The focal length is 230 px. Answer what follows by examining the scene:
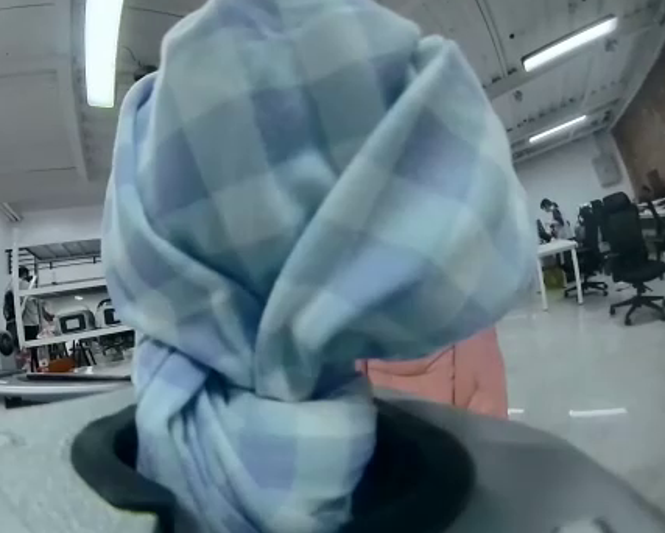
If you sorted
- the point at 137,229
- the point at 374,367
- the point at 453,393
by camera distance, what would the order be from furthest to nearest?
the point at 374,367, the point at 453,393, the point at 137,229

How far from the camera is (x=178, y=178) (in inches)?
2.15

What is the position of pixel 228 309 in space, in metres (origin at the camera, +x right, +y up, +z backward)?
(-0.031, -0.013, -0.065)

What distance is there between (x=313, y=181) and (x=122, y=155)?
6.5cm

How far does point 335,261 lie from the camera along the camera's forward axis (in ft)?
0.215

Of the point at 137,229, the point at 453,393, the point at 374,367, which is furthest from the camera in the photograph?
the point at 374,367

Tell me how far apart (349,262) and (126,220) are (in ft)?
0.226

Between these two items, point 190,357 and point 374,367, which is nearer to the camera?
point 190,357

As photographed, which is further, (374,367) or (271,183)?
(374,367)

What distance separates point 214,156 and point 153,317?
55 mm

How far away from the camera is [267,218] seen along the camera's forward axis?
0.061m

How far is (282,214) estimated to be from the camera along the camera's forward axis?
6.1cm

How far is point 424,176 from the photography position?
0.064m

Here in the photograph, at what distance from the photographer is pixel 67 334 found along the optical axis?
1203 mm

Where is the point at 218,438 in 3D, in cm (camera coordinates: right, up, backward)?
(-3.3, -5.6, -5.9)

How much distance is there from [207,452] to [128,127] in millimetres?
115

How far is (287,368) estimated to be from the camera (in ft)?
0.229

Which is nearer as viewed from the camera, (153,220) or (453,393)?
(153,220)

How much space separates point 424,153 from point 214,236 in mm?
64

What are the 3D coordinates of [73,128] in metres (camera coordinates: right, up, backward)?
(-2.172, 1.275, -1.079)

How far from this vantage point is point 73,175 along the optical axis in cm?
157.1

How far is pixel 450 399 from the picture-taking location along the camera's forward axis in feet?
2.565

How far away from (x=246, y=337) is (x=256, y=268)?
0.073 feet
